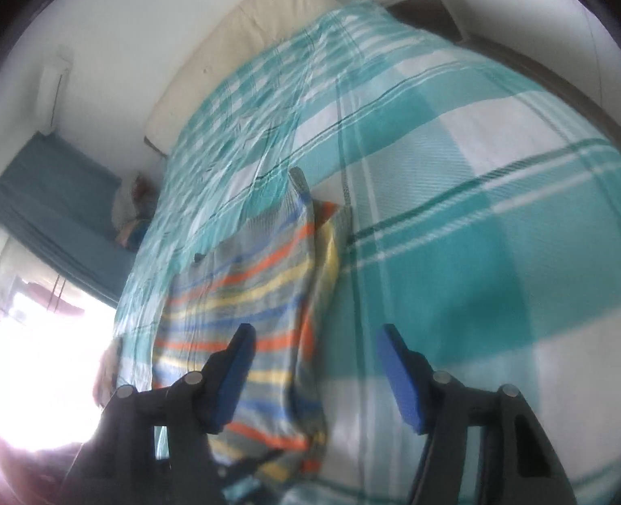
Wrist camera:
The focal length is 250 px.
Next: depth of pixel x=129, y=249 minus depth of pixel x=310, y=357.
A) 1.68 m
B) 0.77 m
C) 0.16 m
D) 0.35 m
A
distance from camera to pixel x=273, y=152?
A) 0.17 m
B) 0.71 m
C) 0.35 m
C
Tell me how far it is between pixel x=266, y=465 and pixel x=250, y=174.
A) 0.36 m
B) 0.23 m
A
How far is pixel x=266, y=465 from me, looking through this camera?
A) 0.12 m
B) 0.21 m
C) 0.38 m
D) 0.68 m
A
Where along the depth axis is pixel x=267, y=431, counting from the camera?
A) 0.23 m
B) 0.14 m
B
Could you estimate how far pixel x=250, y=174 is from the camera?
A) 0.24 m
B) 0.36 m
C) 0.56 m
B
